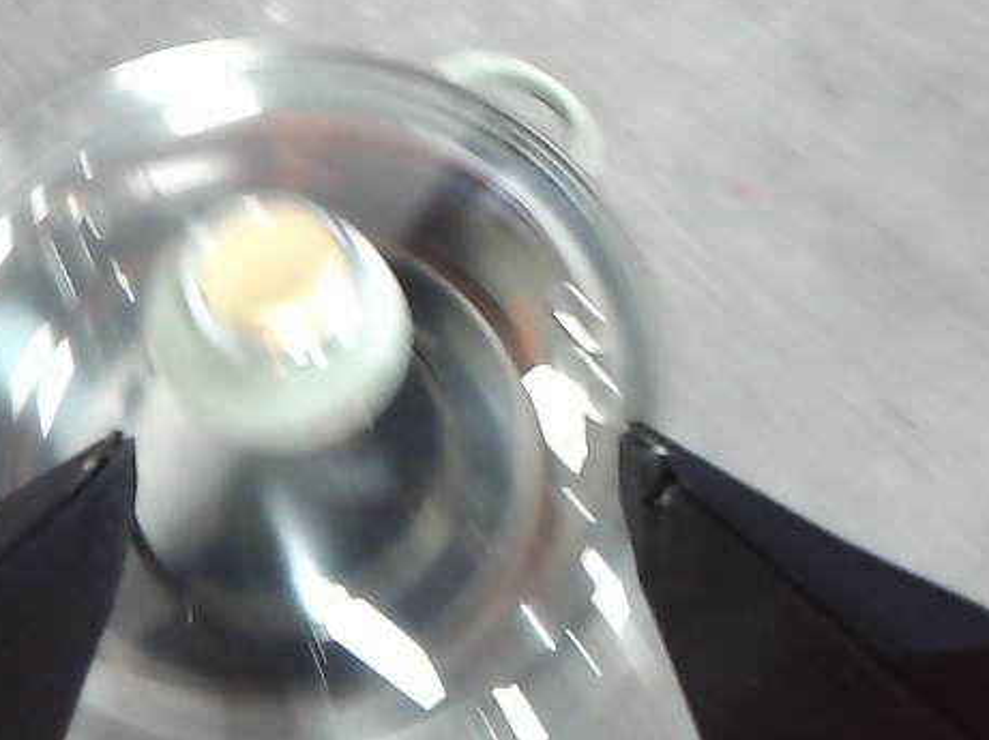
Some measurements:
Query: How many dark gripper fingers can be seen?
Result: Two.
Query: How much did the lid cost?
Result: The photo can't show that.
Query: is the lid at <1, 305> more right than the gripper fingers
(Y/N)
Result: N.
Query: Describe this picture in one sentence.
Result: A blurry close-up shows two dark gripper fingers over a shiny, clear round lid with a pale knob, on a light grey surface.
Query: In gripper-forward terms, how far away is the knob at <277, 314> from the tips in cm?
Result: 11.0 centimetres.
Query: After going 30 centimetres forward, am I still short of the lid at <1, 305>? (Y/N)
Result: N.
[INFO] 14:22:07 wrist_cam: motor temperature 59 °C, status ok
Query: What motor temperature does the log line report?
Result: 59 °C
